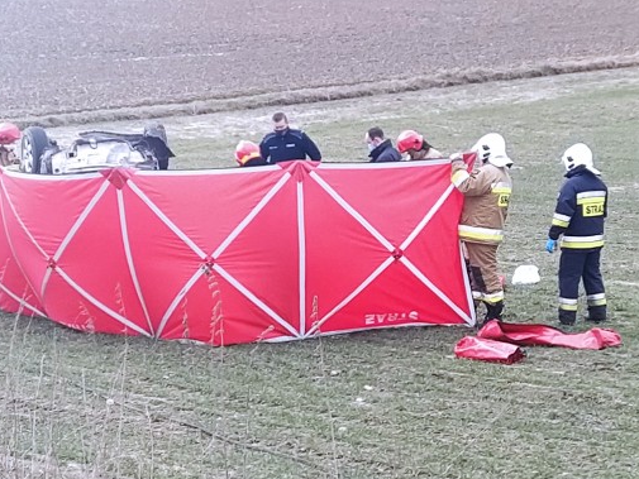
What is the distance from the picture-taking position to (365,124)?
23641 mm

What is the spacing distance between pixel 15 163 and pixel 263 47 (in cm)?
2069

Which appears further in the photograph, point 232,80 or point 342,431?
point 232,80

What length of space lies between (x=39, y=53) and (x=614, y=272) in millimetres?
23464

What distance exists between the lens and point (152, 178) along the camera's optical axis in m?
10.9

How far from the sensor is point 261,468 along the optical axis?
310 inches

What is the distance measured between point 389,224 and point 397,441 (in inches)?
119

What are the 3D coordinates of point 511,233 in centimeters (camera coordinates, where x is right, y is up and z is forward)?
(237, 8, 1487)

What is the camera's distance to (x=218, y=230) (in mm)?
10774

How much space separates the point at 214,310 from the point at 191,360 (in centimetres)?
59

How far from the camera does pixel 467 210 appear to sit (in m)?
11.1

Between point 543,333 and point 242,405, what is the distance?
2.95m

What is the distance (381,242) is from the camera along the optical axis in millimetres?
10933

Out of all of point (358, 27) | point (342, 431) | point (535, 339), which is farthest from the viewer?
point (358, 27)

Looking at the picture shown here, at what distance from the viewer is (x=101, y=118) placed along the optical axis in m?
24.0

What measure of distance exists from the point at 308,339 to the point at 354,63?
20.8 metres

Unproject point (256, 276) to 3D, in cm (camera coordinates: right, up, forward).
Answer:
(-57, -33, 1084)

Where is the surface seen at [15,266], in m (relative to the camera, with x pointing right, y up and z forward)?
(-2.99, -0.26, 11.95)

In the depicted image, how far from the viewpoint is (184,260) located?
427 inches

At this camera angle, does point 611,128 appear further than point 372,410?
Yes

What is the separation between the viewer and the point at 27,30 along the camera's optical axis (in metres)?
37.7

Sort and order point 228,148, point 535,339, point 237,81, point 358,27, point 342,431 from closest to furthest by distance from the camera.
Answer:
point 342,431
point 535,339
point 228,148
point 237,81
point 358,27
